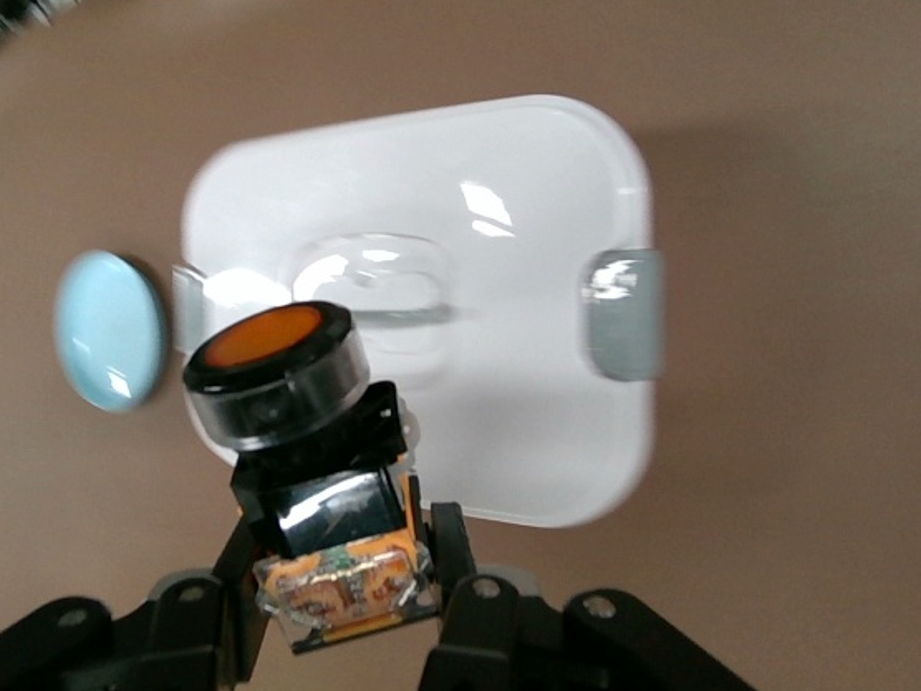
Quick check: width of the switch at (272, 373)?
I'd say 3.7 cm.
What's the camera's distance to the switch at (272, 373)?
Close to 12.2 cm.
